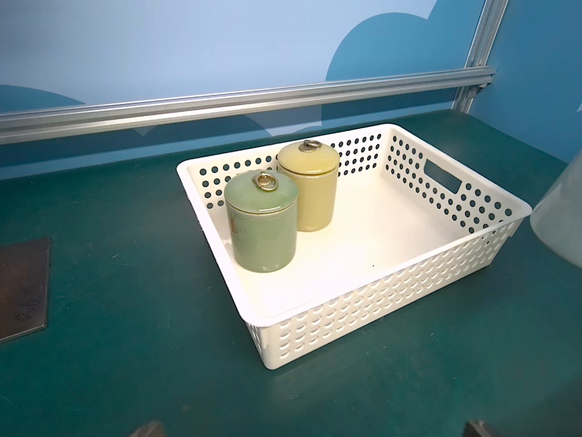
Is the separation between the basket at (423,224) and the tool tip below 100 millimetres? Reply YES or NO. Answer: NO.
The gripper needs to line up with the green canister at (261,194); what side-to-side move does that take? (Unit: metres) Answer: 0.055 metres left.
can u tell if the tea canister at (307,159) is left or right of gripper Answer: Left.
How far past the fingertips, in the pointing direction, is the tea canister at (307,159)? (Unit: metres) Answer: 0.301 metres.
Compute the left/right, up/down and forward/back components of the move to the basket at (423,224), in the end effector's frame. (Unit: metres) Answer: 0.146 metres right, 0.074 metres down, 0.328 metres forward.
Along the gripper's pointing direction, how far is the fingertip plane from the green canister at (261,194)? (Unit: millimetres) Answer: 236 millimetres.
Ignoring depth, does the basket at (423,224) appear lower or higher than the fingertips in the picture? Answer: Higher.
